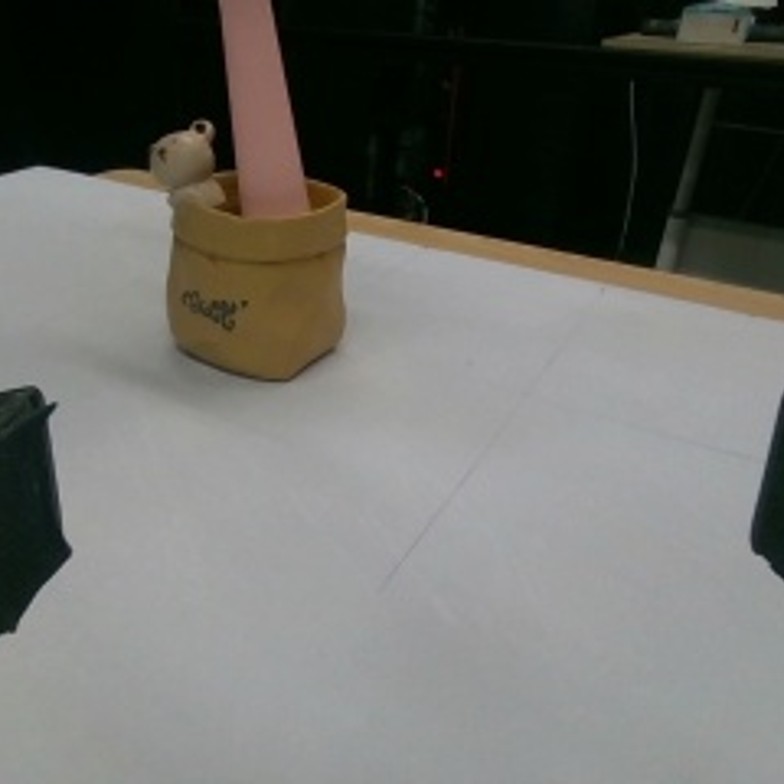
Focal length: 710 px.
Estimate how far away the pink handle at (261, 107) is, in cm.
29.4
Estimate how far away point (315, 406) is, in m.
0.305
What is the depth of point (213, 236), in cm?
29.3
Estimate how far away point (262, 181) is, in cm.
30.5
